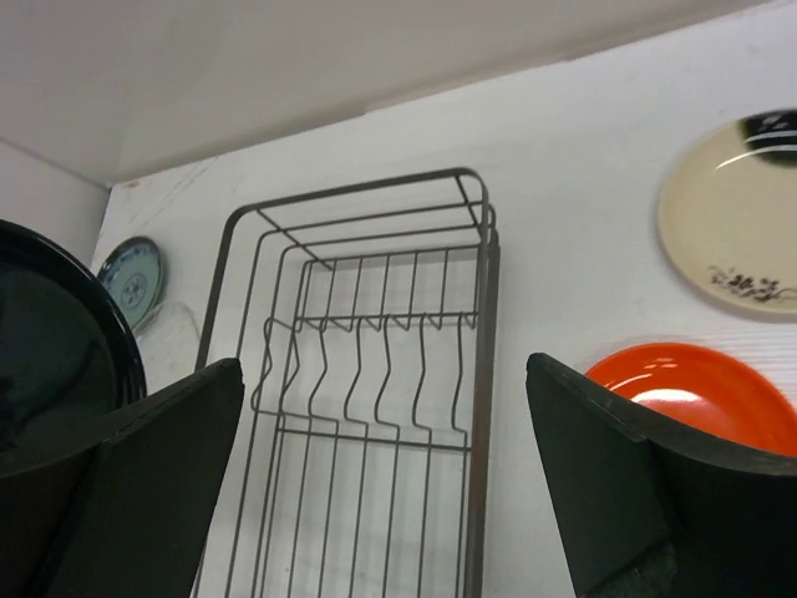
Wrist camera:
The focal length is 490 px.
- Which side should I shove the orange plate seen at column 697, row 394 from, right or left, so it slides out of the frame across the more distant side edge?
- right
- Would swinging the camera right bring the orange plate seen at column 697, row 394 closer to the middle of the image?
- yes
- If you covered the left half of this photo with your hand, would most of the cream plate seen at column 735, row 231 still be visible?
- yes
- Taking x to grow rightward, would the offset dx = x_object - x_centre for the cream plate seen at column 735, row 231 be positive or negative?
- positive
